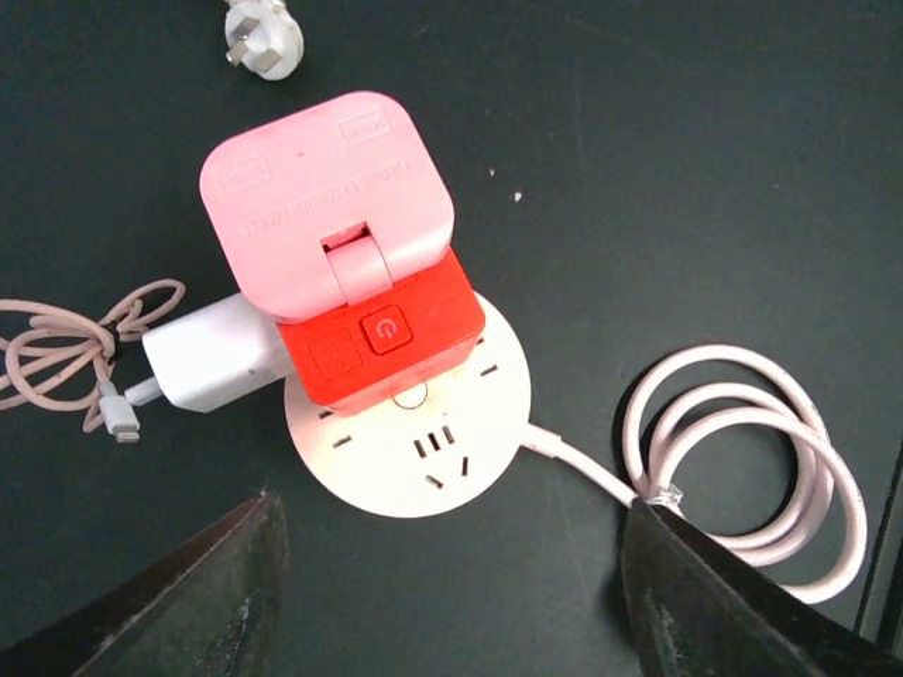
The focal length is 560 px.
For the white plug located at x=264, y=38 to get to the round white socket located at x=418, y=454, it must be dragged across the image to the right.
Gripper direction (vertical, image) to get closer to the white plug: up.
